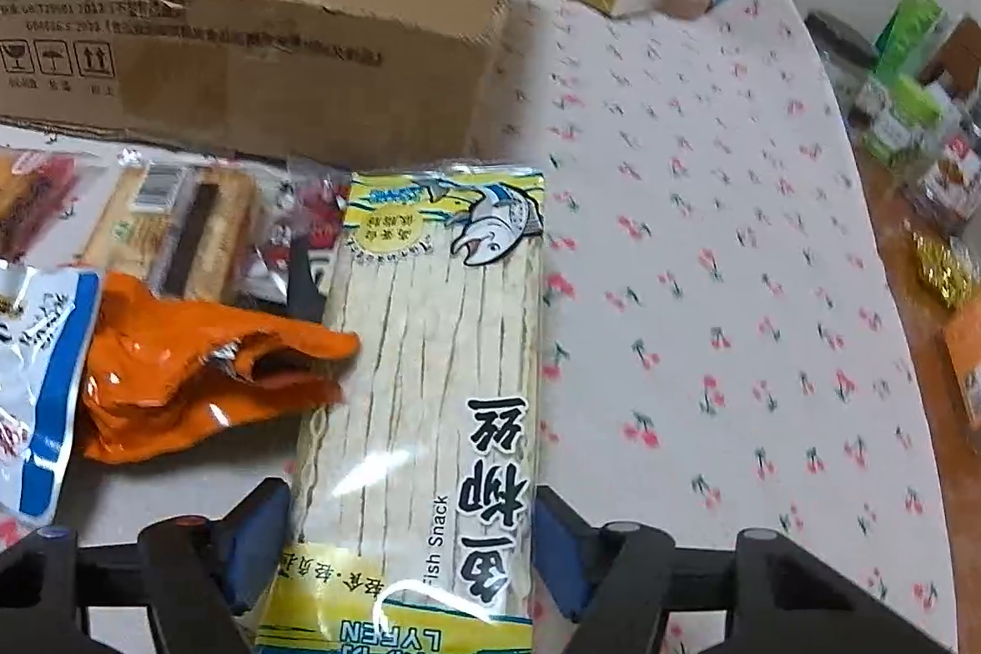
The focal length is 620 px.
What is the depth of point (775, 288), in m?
0.264
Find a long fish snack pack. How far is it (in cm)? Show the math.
Position in the image: (431, 381)
Edges: (315, 412), (534, 419)
Span in the image = √((534 - 315)² + (419 - 412)²) = 219 px
Actual span ≈ 5.4 cm
Depth = focal length · actual span / span in the image = 620 · 5.4 / 219 = 15.3 cm
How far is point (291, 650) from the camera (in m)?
0.120
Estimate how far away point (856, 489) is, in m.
0.204
